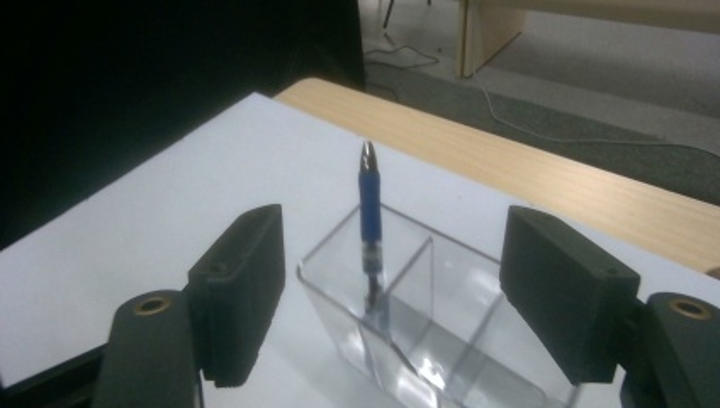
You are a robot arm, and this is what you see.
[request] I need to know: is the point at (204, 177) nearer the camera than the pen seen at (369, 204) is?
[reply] No
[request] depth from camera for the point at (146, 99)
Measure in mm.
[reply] 742 millimetres
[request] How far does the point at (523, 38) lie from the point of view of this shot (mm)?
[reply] 1943 millimetres
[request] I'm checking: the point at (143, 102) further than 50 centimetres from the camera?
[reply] Yes
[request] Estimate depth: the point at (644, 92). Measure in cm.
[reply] 150.9 centimetres
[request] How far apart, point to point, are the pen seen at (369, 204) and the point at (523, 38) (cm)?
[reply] 213.4 centimetres
